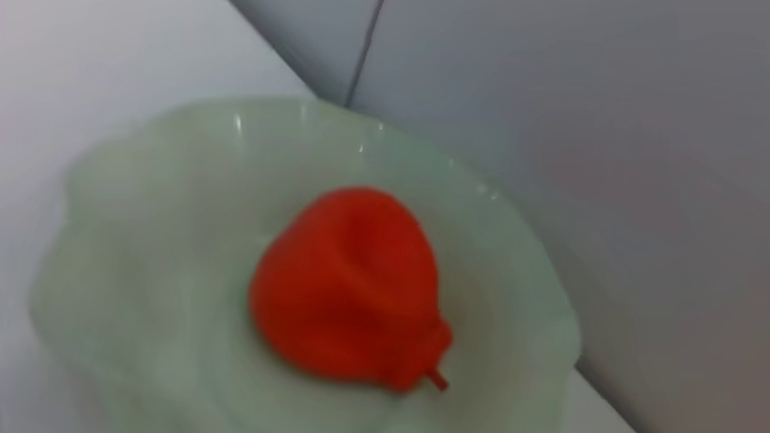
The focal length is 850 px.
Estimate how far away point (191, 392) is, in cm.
35.0
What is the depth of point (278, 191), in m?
0.40
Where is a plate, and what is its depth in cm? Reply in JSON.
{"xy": [139, 415], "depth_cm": 34.1}
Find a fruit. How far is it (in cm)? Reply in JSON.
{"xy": [344, 300], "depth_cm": 34.2}
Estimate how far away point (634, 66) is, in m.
0.36
